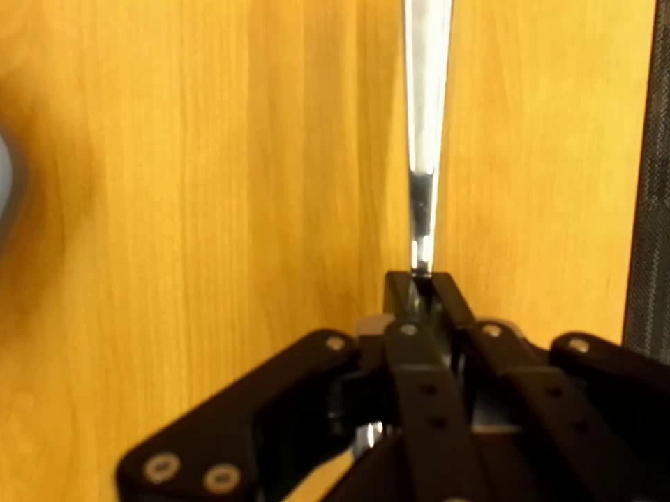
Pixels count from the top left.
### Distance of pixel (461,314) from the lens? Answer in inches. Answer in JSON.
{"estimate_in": 5}

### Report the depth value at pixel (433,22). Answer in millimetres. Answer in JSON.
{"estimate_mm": 151}

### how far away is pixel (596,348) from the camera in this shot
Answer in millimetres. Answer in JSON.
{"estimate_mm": 117}

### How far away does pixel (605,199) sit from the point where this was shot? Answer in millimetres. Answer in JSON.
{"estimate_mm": 203}

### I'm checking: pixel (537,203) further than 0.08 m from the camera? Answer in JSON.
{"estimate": true}

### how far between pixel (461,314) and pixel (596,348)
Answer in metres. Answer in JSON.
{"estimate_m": 0.03}

